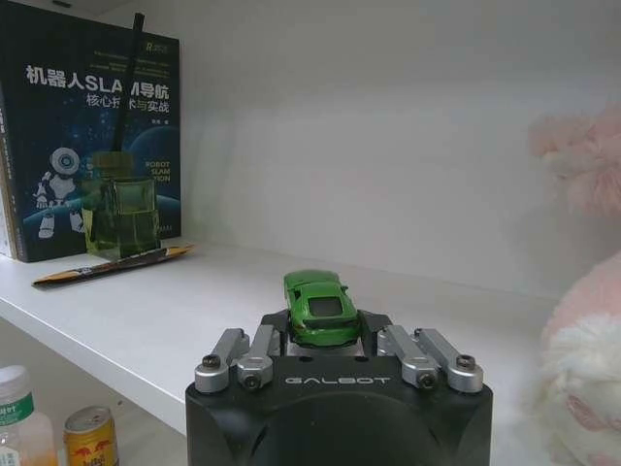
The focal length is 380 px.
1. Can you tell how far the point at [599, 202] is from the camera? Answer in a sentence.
In this image, the depth of the point at [599, 202] is roughly 6.9 inches.
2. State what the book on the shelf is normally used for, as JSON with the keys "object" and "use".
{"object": "book", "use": "reading and learning"}
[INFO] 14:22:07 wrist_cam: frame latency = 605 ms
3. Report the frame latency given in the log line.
The frame latency is 605 ms.
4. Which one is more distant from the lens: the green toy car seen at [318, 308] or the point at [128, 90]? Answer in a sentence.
As for the green toy car seen at [318, 308] and the point at [128, 90], the farther away is the point at [128, 90].
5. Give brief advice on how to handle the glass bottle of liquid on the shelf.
Keep it upright and grip gently.
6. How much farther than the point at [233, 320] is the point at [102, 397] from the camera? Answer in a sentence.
Taking the point at [233, 320] as the reference, the point at [102, 397] is farther away by 15.4 inches.
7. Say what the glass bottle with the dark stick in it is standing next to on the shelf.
The glass bottle is standing next to a dark blue book with a robot on its cover.
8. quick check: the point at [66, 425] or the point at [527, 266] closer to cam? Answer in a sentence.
Of the point at [66, 425] and the point at [527, 266], nearest the camera position is the point at [527, 266].
